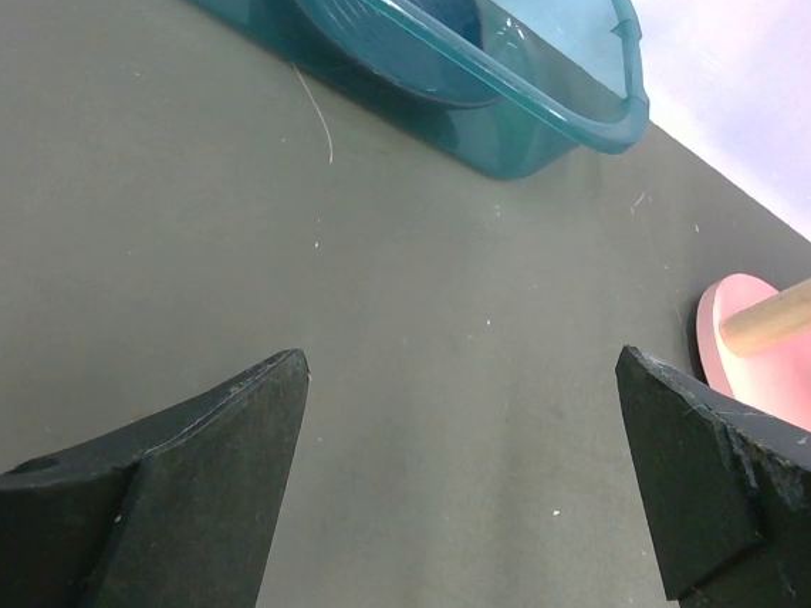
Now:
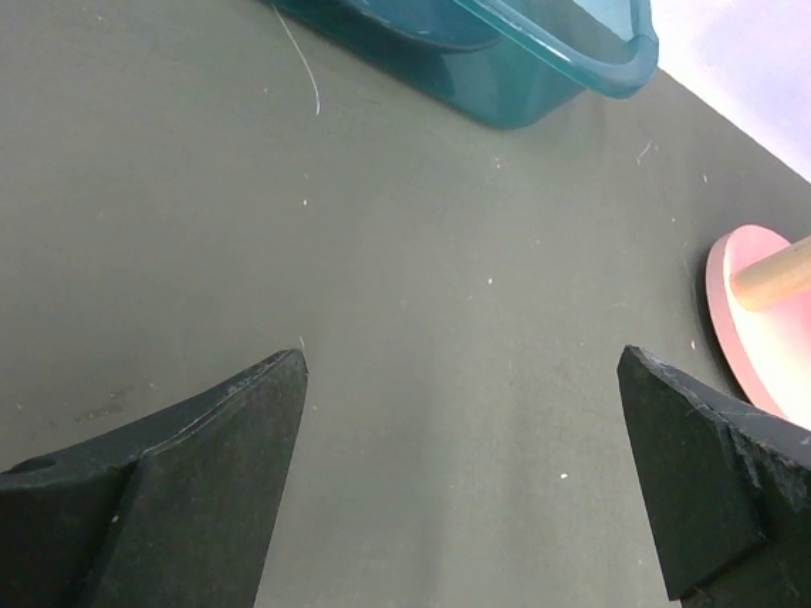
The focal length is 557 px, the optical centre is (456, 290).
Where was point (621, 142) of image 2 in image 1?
[615, 193]
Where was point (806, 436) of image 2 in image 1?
on the gripper
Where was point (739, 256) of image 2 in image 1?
[727, 303]
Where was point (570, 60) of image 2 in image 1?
[565, 119]
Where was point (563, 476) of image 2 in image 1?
[555, 513]
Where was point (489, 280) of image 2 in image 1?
[487, 321]
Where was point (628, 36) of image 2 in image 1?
[623, 95]
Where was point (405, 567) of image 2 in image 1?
[400, 596]
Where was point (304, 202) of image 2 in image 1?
[316, 244]
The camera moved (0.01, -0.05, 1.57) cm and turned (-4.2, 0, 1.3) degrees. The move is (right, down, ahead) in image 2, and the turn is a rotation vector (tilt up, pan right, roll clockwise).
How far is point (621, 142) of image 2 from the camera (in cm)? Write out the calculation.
In image 1: (615, 193)
Lens distortion: small
With the camera's turn undone = (615, 193) rotated by (4.2, 0, -1.3) degrees = (615, 147)
Disparity in x = 615 - 621 = -6 px, too small to triangulate
Depth by eye ≈ 43.9 cm
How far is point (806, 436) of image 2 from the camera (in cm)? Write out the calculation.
In image 1: it moves with the camera, so can't triangulate
Depth by eye ≈ 8.5 cm
